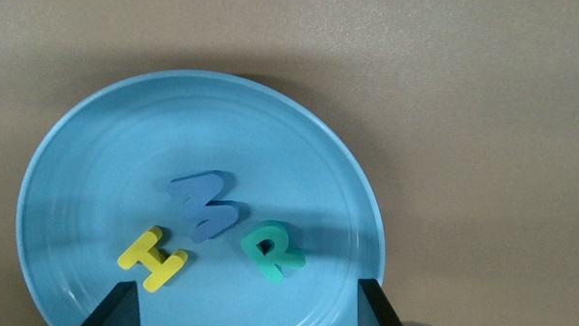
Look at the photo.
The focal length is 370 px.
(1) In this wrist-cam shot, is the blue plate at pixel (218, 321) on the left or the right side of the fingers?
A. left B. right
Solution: A
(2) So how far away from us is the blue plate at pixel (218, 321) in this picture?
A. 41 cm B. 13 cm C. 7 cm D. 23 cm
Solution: D
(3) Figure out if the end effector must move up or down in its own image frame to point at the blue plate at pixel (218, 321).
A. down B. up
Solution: A
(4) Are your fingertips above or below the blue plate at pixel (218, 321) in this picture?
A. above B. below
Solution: A
